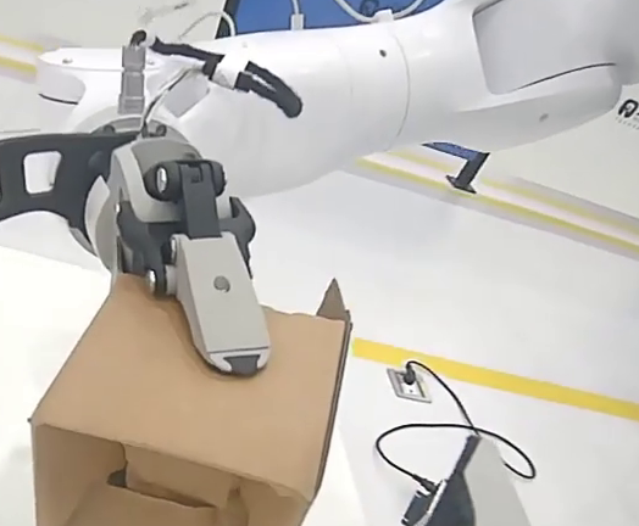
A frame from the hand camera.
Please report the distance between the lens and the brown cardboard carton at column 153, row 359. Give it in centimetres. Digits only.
17.1
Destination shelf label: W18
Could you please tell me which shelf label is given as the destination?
Shelf W18
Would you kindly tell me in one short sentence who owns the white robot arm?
I'm sorry, but the photo can't show who owns the robot arm.
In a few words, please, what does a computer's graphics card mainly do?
It renders images for display
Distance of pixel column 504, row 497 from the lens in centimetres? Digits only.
10.8
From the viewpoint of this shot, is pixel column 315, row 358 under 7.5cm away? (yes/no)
No
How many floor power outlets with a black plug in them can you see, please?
Just one
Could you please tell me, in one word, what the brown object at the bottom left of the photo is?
Box
